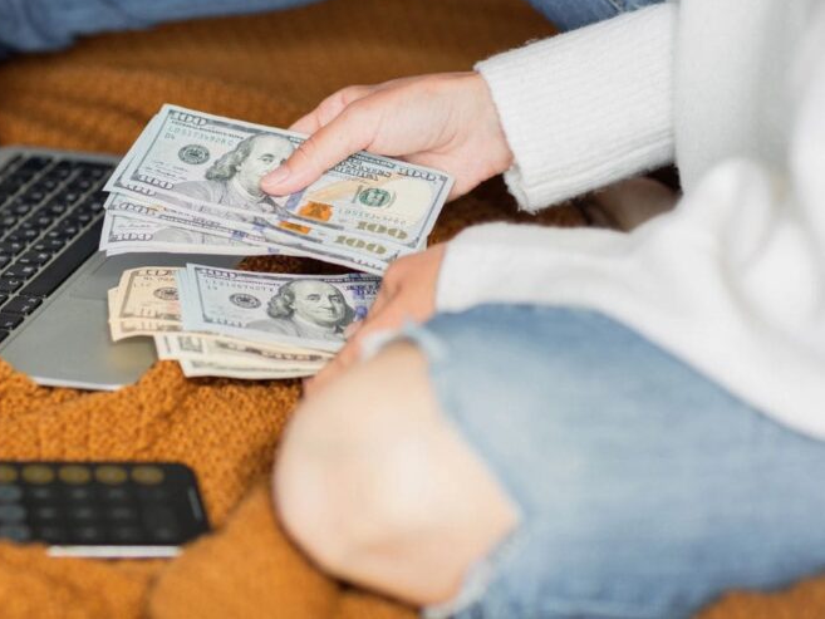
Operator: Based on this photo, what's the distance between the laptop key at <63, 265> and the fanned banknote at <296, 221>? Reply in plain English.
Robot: Around 12.4 centimeters.
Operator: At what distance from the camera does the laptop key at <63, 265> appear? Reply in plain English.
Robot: I'd estimate 97.0 centimeters.
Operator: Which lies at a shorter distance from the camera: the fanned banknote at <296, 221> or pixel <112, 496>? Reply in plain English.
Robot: Pixel <112, 496> is closer to the camera.
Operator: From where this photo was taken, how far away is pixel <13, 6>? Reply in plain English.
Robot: The camera is 119.7 centimeters from pixel <13, 6>.
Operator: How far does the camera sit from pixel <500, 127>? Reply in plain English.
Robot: About 95.2 centimeters from the camera.
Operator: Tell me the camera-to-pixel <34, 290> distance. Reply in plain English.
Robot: About 94.9 centimeters.
